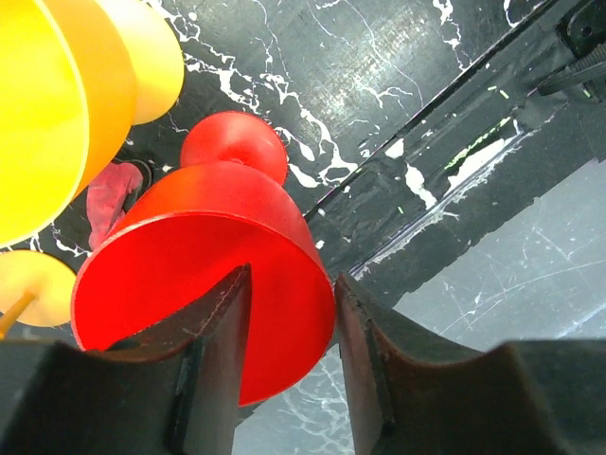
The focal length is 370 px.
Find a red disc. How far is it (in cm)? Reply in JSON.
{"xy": [228, 136], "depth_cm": 23.6}
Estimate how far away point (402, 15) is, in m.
0.230
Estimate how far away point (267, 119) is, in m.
0.253
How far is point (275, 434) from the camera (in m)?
0.405
